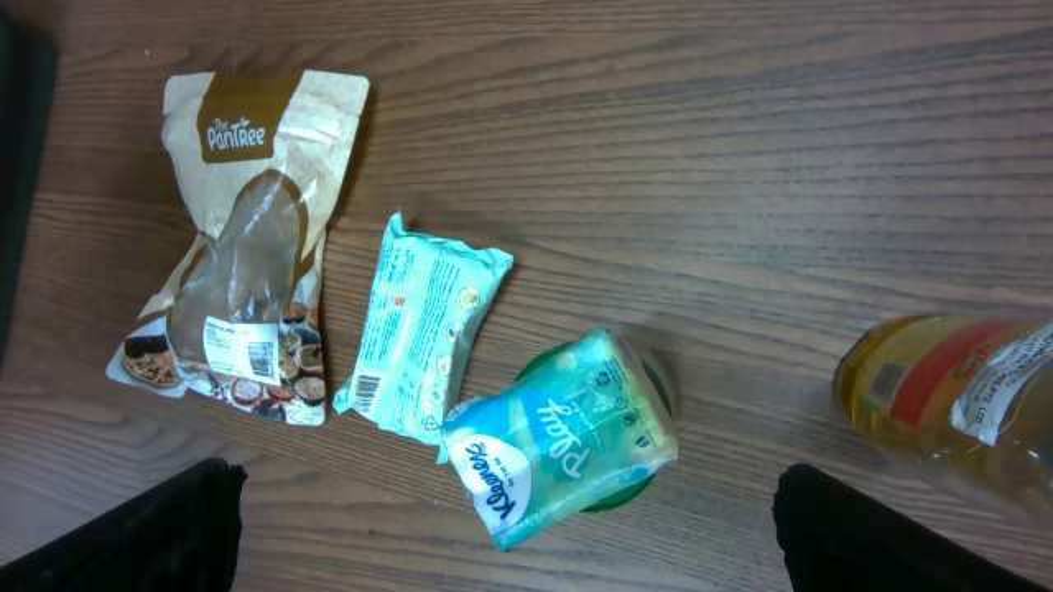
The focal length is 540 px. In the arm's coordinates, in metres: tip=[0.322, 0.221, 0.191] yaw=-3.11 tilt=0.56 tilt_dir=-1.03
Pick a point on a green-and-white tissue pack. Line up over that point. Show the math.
Green-and-white tissue pack: pixel (568, 434)
Spot straight below the gripper: (599, 411)
Offset right in the picture ≈ -0.010 m
Offset up in the picture ≈ -0.009 m
Picture right, in the arm's axes = (cos(yaw), sin(yaw)) = (cos(-3.11), sin(-3.11)) = (-1.000, -0.032)
Picture up, in the arm's axes = (-sin(yaw), cos(yaw)) = (0.032, -1.000)
Move = offset right * picture right + offset up * picture up = -0.010 * (-1.000, -0.032) + (-0.009) * (0.032, -1.000) = (0.010, 0.009) m
New position = tip + move = (0.322, 0.221) + (0.010, 0.009) = (0.332, 0.230) m
Length of the move = sqrt(0.010^2 + 0.009^2) = 0.013 m
Already lined up (within 0.02 m)? 0.013 < 0.02, so yes
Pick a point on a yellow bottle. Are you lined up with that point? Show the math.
Yellow bottle: pixel (963, 395)
Spot straight below the gripper: (599, 411)
Offset right in the picture ≈ 0.098 m
Offset up in the picture ≈ 0.011 m
Picture right, in the arm's axes = (cos(yaw), sin(yaw)) = (cos(-3.11), sin(-3.11)) = (-1.000, -0.032)
Picture up, in the arm's axes = (-sin(yaw), cos(yaw)) = (0.032, -1.000)
Move = offset right * picture right + offset up * picture up = 0.098 * (-1.000, -0.032) + 0.011 * (0.032, -1.000) = (-0.098, -0.014) m
New position = tip + move = (0.322, 0.221) + (-0.098, -0.014) = (0.224, 0.207) m
Length of the move = sqrt((-0.098)^2 + (-0.014)^2) = 0.099 m
Lined up (within 0.02 m)? 0.099 >= 0.02, so no
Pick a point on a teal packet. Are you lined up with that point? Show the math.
Teal packet: pixel (420, 321)
Spot straight below the gripper: (599, 411)
Offset right in the picture ≈ -0.114 m
Offset up in the picture ≈ 0.031 m
Picture right, in the arm's axes = (cos(yaw), sin(yaw)) = (cos(-3.11), sin(-3.11)) = (-1.000, -0.032)
Picture up, in the arm's axes = (-sin(yaw), cos(yaw)) = (0.032, -1.000)
Move = offset right * picture right + offset up * picture up = -0.114 * (-1.000, -0.032) + 0.031 * (0.032, -1.000) = (0.115, -0.027) m
New position = tip + move = (0.322, 0.221) + (0.115, -0.027) = (0.437, 0.194) m
Length of the move = sqrt(0.115^2 + (-0.027)^2) = 0.118 m
Lined up (within 0.02 m)? 0.118 >= 0.02, so no
